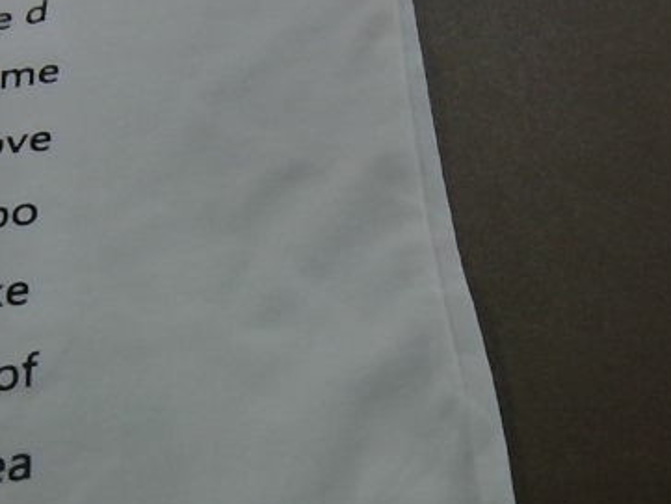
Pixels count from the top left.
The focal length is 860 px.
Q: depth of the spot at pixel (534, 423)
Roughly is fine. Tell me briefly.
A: Depth: 0.19 meters.
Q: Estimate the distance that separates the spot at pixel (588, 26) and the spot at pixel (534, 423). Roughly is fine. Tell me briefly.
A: About 0.11 meters.
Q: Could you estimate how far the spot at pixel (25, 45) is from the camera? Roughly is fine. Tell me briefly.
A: Roughly 0.25 meters from the viewpoint.
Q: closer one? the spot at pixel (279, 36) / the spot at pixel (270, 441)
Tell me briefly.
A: Going with the spot at pixel (270, 441).
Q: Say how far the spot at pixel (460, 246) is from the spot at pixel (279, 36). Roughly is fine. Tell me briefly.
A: Around 0.08 meters, point to point.
